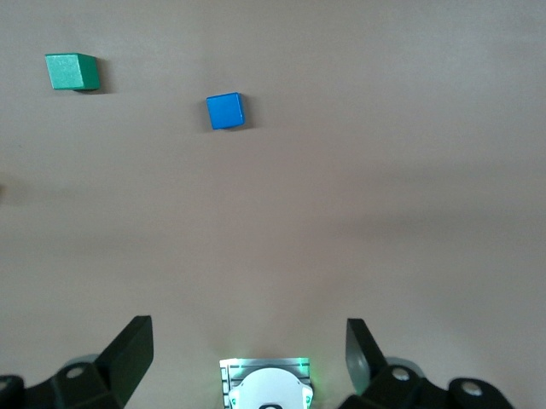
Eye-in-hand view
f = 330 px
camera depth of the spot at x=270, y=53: 53 cm
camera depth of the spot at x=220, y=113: 52 cm
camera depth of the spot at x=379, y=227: 63 cm
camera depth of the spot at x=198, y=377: 74 cm
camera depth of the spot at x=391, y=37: 53 cm
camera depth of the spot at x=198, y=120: 56 cm
